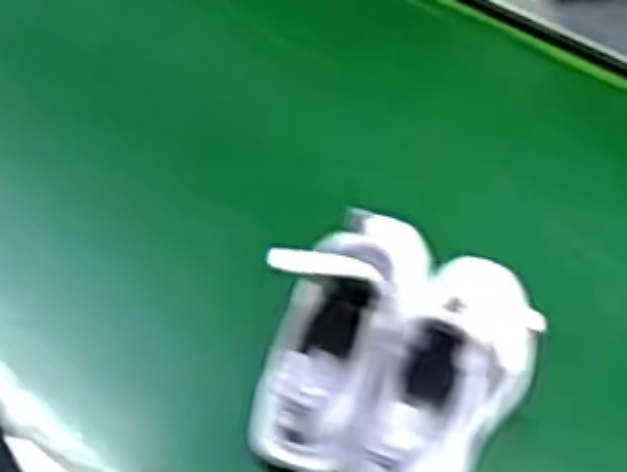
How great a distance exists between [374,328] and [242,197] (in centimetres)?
50.5

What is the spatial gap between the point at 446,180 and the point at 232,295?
0.886ft

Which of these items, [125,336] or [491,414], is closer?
[491,414]

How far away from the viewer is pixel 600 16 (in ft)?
3.62

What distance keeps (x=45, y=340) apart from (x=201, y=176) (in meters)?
0.24

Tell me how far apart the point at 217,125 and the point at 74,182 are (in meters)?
0.16

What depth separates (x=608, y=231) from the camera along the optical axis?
117.3cm

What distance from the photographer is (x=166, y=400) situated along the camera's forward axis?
125.7 centimetres

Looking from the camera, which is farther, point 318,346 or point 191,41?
point 191,41

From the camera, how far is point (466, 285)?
833 millimetres

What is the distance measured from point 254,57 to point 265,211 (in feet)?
0.56

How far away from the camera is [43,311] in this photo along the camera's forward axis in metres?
1.23

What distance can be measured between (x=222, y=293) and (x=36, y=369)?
21.5 cm

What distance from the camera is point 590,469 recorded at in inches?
46.70

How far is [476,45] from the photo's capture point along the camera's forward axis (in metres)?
1.20

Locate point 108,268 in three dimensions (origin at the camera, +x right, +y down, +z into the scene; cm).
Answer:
(-22.4, 3.5, 123.9)

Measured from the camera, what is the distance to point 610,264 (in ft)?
3.85

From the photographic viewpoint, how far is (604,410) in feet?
3.88

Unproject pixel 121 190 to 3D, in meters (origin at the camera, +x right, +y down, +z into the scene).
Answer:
(-0.209, -0.050, 1.232)

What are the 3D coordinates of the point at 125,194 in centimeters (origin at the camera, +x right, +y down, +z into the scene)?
(-20.5, -4.6, 123.4)

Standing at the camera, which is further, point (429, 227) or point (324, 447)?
point (429, 227)
